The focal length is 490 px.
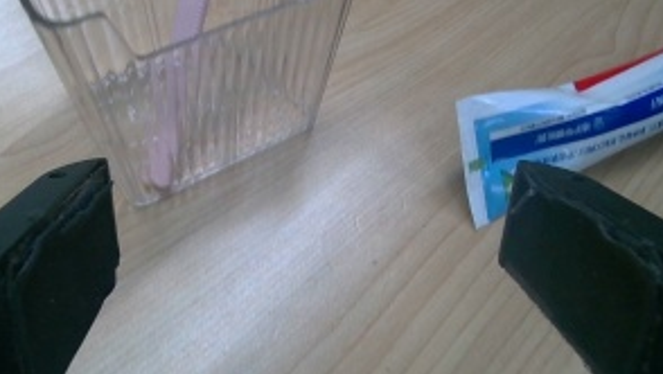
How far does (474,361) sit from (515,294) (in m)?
0.04

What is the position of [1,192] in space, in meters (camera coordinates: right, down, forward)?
(-0.145, 0.002, 0.200)

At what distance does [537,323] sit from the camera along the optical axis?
0.689 ft

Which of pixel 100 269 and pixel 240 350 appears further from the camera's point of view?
pixel 240 350

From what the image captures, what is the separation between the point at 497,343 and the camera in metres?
0.20

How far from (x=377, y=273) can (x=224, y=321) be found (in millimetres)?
67

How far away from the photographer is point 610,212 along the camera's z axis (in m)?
0.08

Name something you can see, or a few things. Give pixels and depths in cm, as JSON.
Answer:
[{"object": "cup", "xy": [253, 68], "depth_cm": 17.6}]

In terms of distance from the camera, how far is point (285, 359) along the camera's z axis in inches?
7.28

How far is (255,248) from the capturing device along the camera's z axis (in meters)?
0.21

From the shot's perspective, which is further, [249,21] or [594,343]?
[249,21]

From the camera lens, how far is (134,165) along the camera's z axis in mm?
182

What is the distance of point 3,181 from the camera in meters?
0.20

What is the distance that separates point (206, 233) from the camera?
206 millimetres

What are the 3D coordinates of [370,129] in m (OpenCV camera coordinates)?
(0.019, -0.029, 0.249)

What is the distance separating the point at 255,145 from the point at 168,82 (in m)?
0.07

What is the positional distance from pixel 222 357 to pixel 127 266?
54 millimetres

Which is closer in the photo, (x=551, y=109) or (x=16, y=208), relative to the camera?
(x=16, y=208)
